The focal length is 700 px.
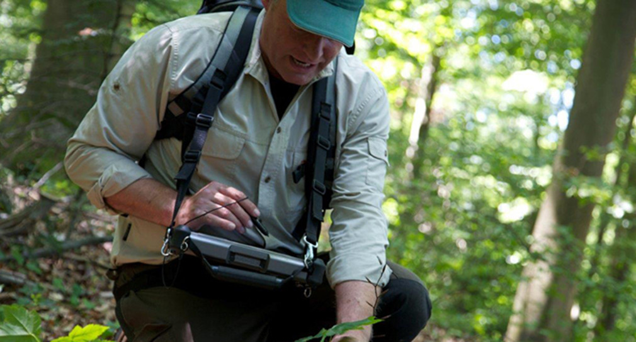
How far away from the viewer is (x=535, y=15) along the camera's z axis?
11.5 meters

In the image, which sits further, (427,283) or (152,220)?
(427,283)

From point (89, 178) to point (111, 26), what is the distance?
235 cm

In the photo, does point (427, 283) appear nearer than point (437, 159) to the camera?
Yes

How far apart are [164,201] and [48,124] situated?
264cm

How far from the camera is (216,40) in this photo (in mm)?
2678

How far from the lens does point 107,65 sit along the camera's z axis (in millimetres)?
4418

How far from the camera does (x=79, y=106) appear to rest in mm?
4602

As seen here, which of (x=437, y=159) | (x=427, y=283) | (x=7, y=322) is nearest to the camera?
(x=7, y=322)

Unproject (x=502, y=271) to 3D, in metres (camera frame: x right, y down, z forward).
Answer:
(2.08, 1.14, 7.86)

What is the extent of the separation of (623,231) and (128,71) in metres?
12.2

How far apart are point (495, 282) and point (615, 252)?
2.45 meters

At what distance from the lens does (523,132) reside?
2089 cm

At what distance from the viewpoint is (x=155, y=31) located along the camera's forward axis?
2650 mm

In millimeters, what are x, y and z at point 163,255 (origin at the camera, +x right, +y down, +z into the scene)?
(-545, 299, 2457)

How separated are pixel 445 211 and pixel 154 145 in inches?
197

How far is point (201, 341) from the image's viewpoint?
8.64 ft

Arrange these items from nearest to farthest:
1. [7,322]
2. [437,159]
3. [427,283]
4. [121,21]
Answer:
[7,322] < [121,21] < [427,283] < [437,159]

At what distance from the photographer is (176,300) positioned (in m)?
2.65

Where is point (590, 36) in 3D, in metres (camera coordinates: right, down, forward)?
(3.18, -1.57, 8.12)

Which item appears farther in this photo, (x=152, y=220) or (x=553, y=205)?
(x=553, y=205)

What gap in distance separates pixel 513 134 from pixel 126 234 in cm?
1865

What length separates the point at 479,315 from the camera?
26.1ft
